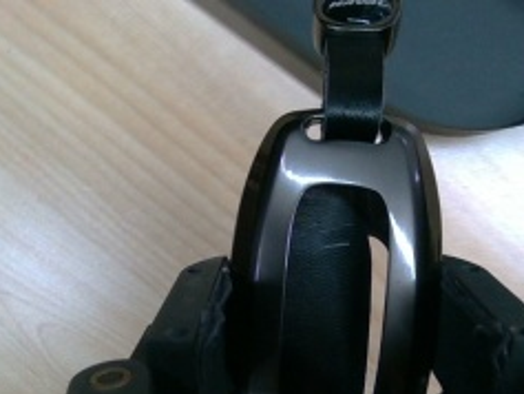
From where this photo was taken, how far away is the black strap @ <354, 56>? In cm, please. 8.4 cm.
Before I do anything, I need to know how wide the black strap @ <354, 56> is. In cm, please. 1.0 cm.
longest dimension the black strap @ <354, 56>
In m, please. 0.017 m.
